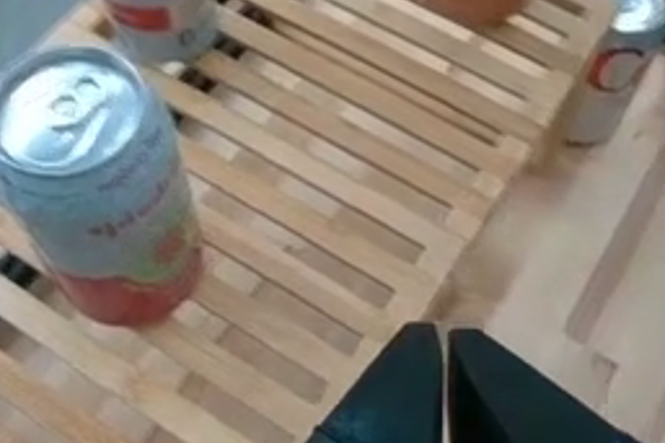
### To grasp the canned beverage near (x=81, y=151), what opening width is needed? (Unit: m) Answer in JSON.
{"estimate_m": 0.059}

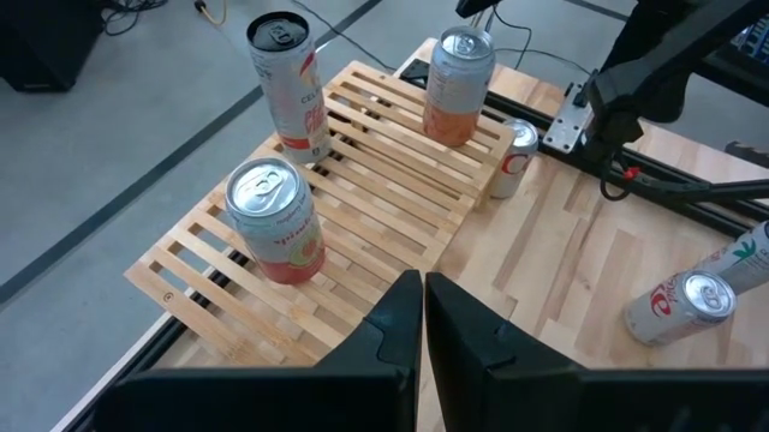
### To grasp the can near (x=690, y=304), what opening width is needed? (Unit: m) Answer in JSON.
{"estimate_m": 0.065}

